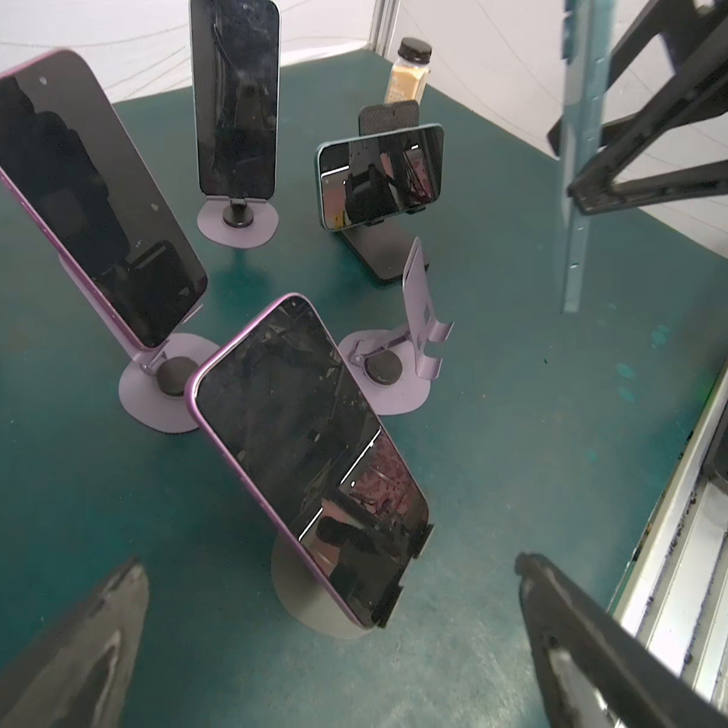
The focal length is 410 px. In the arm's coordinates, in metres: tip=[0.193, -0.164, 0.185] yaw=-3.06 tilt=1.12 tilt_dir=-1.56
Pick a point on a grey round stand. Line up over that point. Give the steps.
Grey round stand: at (309, 599)
Where the gripper would land: (281, 643)
Gap right in the picture ≈ 0.016 m
Gap up in the picture ≈ 0.022 m
Picture right, in the arm's axes = (cos(yaw), sin(yaw)) = (cos(-3.06), sin(-3.06)) = (-0.997, -0.082)
Picture up, in the arm's axes = (-sin(yaw), cos(yaw)) = (0.082, -0.997)
Move = gap right × picture right + gap up × picture up = 0.016 × (-0.997, -0.082) + 0.022 × (0.082, -0.997) = (-0.014, -0.023) m
New position = tip + move = (0.193, -0.164) + (-0.014, -0.023) = (0.179, -0.187) m
Length of the move = √((-0.014)² + (-0.023)²) = 0.027 m
Lined up before the move (within 0.02 m)? 0.027 ≥ 0.02, so no
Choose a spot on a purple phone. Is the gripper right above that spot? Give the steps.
Purple phone: at (309, 453)
Where the gripper would land: (281, 643)
Gap right in the picture ≈ 0.002 m
Gap up in the picture ≈ 0.059 m
Picture right, in the arm's axes = (cos(yaw), sin(yaw)) = (cos(-3.06), sin(-3.06)) = (-0.997, -0.082)
Picture up, in the arm's axes = (-sin(yaw), cos(yaw)) = (0.082, -0.997)
Move = gap right × picture right + gap up × picture up = 0.002 × (-0.997, -0.082) + 0.059 × (0.082, -0.997) = (0.003, -0.059) m
New position = tip + move = (0.193, -0.164) + (0.003, -0.059) = (0.196, -0.223) m
Length of the move = √(0.003² + (-0.059)²) = 0.059 m
Lined up (within 0.02 m)? 0.059 ≥ 0.02, so no
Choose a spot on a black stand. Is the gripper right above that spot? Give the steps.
Black stand: at (383, 249)
Where the gripper would land: (281, 643)
Gap right in the picture ≈ 0.089 m
Gap up in the picture ≈ 0.330 m
Picture right, in the arm's axes = (cos(yaw), sin(yaw)) = (cos(-3.06), sin(-3.06)) = (-0.997, -0.082)
Picture up, in the arm's axes = (-sin(yaw), cos(yaw)) = (0.082, -0.997)
Move = gap right × picture right + gap up × picture up = 0.089 × (-0.997, -0.082) + 0.330 × (0.082, -0.997) = (-0.062, -0.336) m
New position = tip + move = (0.193, -0.164) + (-0.062, -0.336) = (0.131, -0.500) m
Length of the move = √((-0.062)² + (-0.336)²) = 0.342 m
Lined up (within 0.02 m)? 0.342 ≥ 0.02, so no
